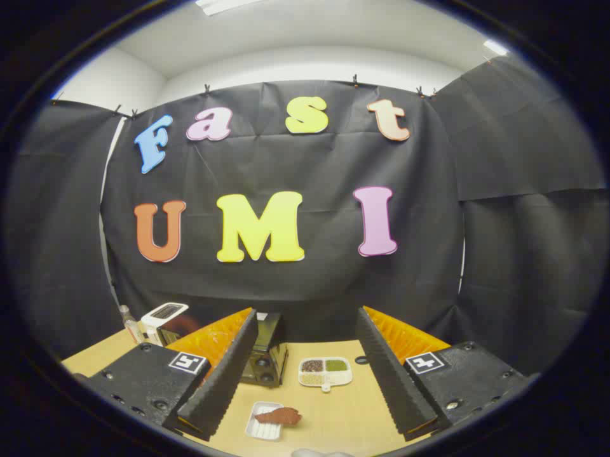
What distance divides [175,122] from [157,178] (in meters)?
0.391

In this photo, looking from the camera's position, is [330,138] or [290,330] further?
[330,138]

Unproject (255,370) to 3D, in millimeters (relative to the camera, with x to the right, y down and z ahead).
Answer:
(-121, 388, 360)

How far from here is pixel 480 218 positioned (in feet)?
2.090

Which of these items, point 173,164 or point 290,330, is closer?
point 290,330

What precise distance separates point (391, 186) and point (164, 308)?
43.00 inches

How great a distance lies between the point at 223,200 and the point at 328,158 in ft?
1.581

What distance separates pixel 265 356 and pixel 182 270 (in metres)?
0.610

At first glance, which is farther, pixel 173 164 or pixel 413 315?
pixel 173 164

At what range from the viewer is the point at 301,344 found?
658mm

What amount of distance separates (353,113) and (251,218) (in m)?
0.725

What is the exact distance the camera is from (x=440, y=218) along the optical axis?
0.749 m

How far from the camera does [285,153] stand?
0.814 m

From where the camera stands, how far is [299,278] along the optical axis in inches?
29.84

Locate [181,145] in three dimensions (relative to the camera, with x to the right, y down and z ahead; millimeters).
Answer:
(-628, -483, 810)

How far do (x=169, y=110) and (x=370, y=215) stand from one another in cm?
132.3

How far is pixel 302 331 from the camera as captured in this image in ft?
2.396

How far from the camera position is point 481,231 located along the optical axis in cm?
63.1

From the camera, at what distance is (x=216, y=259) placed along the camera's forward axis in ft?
2.547

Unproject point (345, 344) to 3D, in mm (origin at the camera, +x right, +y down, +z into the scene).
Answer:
(147, 495, 633)

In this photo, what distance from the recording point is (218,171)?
2.660 feet
